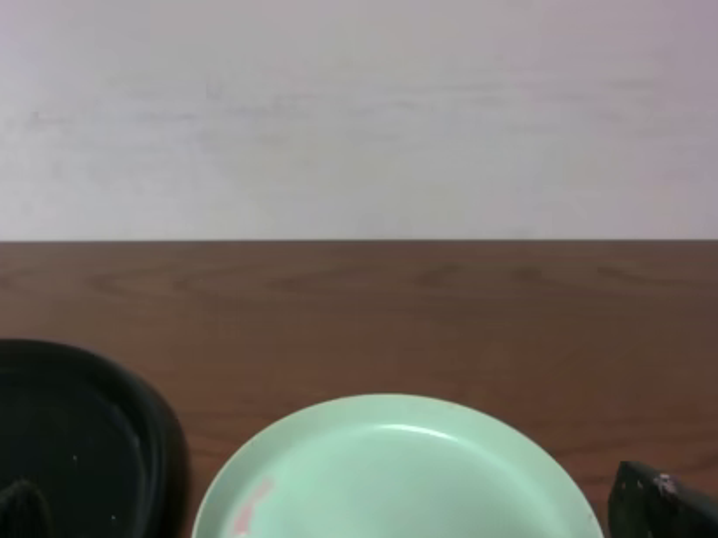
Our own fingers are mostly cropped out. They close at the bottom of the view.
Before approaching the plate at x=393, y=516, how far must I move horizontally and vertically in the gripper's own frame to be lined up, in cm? right: 4.1 centimetres and down: 14.6 centimetres
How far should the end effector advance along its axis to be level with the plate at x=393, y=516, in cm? 15.1 centimetres
